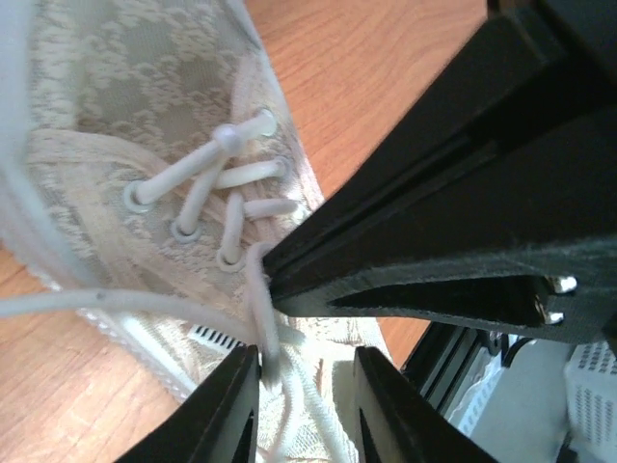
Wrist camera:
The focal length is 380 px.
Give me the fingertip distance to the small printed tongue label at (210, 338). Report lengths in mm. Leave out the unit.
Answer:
35
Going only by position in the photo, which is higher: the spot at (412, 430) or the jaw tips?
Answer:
the jaw tips
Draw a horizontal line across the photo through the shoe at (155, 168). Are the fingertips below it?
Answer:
yes
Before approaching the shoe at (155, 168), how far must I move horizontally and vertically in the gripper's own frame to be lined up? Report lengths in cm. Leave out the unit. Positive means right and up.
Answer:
[-4.3, 4.4]
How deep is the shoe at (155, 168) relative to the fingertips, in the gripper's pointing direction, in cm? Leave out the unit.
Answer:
3.1
